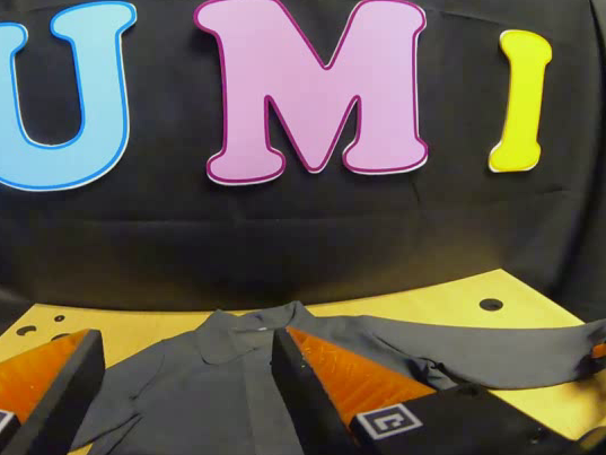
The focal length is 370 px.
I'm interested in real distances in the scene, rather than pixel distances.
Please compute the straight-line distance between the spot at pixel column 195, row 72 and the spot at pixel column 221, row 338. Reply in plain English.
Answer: The distance separating the spot at pixel column 195, row 72 and the spot at pixel column 221, row 338 is roughly 19.7 inches.
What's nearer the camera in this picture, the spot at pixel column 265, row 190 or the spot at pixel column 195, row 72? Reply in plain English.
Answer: Between the spot at pixel column 265, row 190 and the spot at pixel column 195, row 72, the one more in the foreground is the spot at pixel column 195, row 72.
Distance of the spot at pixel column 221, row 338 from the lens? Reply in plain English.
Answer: Looking through the camera, the spot at pixel column 221, row 338 is about 24.0 inches away.
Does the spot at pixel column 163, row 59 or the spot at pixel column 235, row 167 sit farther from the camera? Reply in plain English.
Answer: Seen from the camera, of the spot at pixel column 163, row 59 and the spot at pixel column 235, row 167 the further one is the spot at pixel column 235, row 167.
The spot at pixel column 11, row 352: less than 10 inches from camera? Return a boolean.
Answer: False
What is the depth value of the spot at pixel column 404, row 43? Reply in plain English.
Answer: The photo places the spot at pixel column 404, row 43 at a depth of 19.4 inches.
